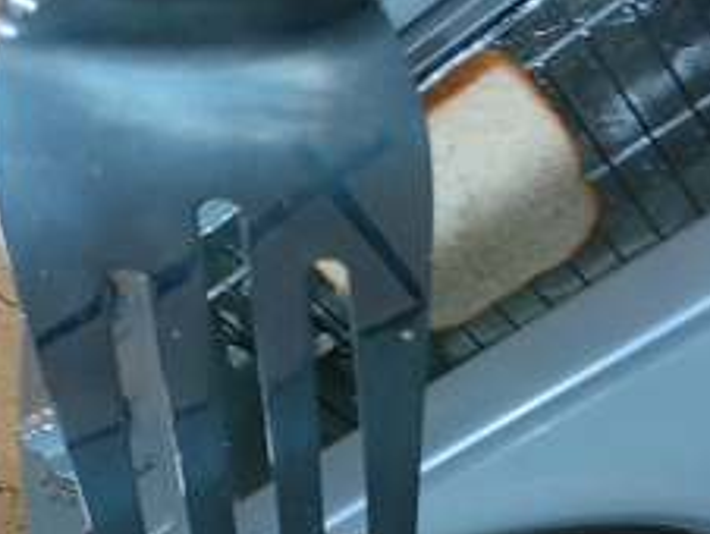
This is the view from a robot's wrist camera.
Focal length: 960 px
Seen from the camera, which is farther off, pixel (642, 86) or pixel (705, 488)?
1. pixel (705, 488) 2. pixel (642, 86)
2
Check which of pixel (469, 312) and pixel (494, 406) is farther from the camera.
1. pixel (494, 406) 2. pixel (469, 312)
2
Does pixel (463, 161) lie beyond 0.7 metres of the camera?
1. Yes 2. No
2
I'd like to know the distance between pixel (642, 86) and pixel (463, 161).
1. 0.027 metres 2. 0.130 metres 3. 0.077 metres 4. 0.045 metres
2
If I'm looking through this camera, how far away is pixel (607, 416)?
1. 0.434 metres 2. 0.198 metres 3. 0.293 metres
3
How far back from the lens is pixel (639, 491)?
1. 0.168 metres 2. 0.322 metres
2
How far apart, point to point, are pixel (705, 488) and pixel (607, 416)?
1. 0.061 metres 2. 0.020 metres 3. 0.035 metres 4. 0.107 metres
1
